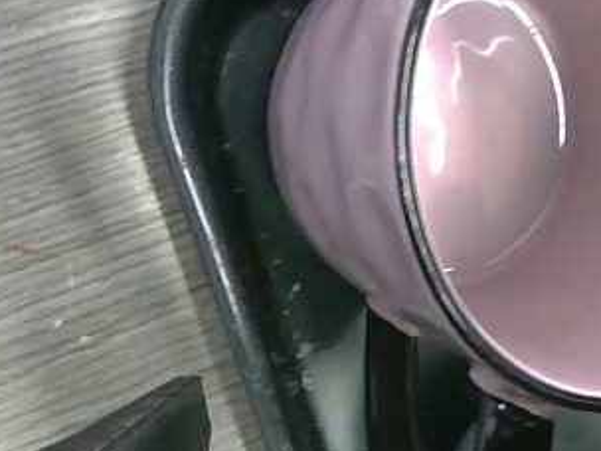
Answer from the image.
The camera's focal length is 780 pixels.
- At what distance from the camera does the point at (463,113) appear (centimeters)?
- Its depth is about 18.7 centimeters.
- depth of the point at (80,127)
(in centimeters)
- It's about 17.3 centimeters away.
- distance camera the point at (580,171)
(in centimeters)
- About 18.6 centimeters.
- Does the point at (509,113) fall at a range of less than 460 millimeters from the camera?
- Yes
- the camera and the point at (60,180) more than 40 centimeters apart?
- No
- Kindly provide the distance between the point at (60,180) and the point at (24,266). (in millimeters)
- About 19 millimeters.
